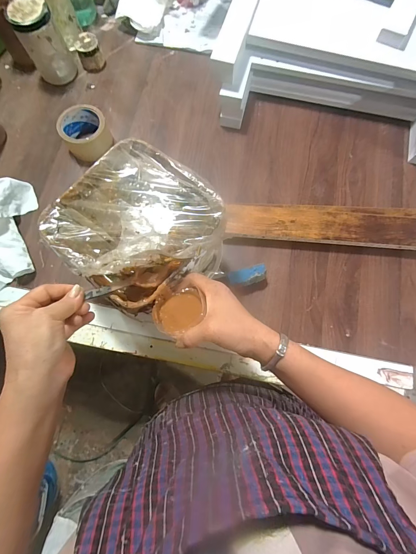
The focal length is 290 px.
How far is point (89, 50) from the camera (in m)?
0.639
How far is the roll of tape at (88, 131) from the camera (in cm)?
59.9
